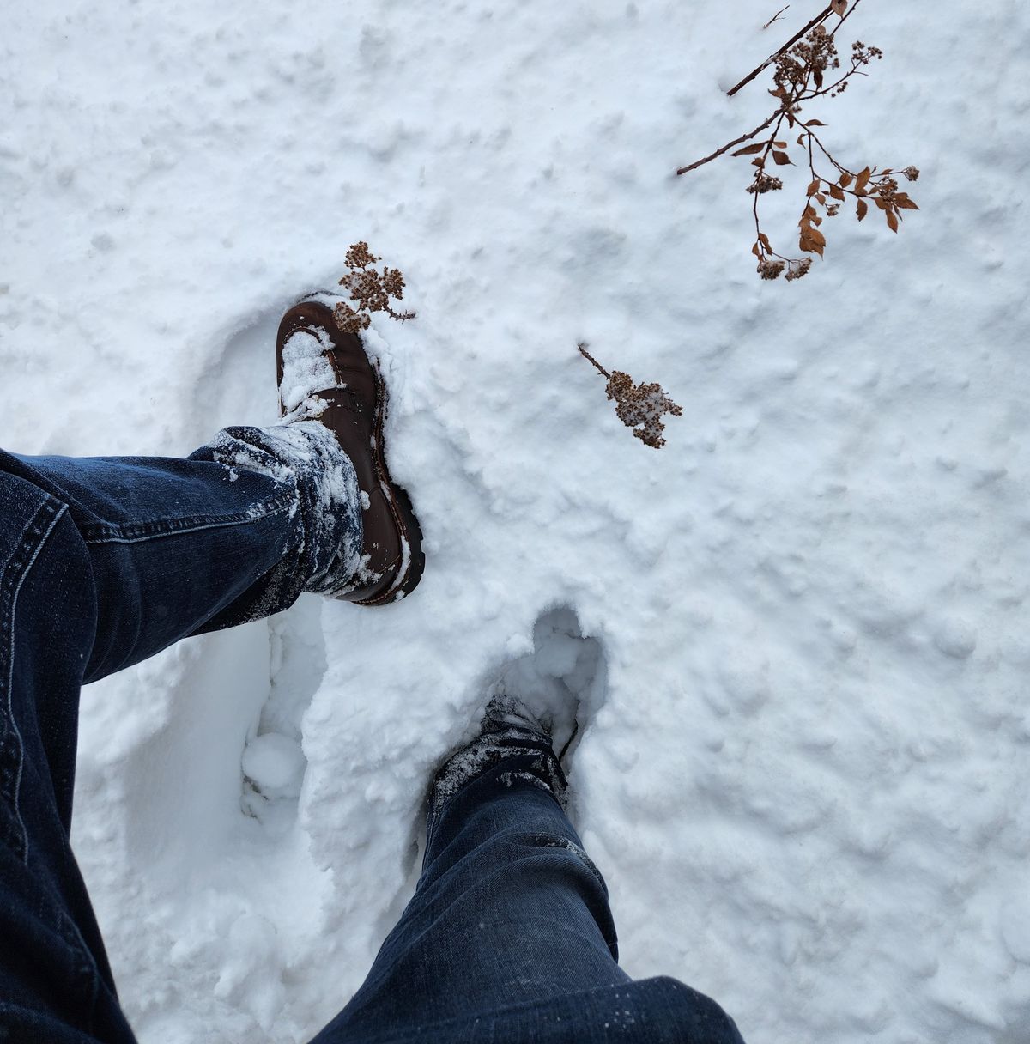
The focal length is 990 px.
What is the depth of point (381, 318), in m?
1.00
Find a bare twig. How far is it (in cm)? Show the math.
Pixel: (789, 121)
Edges: (802, 276), (831, 0)
Size in the image = √((831 − 802)² + (276 − 0)²) = 278 px
True size ≈ 23.7 cm
Distance from the camera = focal length × true size / size in the image = 990 × 23.7 / 278 = 84.4 cm
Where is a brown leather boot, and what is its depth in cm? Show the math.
Pixel: (357, 439)
Edges: (303, 300), (402, 595)
Size in the image = √((402 − 303)² + (595 − 300)²) = 311 px
True size ≈ 30.7 cm
Distance from the camera = focal length × true size / size in the image = 990 × 30.7 / 311 = 97.7 cm
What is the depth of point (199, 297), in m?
1.03
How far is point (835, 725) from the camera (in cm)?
94.6
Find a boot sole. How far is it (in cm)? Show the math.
Pixel: (396, 510)
Edges: (377, 359), (404, 597)
Size in the image = √((404 − 377)² + (597 − 359)²) = 240 px
True size ≈ 23.6 cm
Distance from the camera = focal length × true size / size in the image = 990 × 23.6 / 240 = 97.3 cm
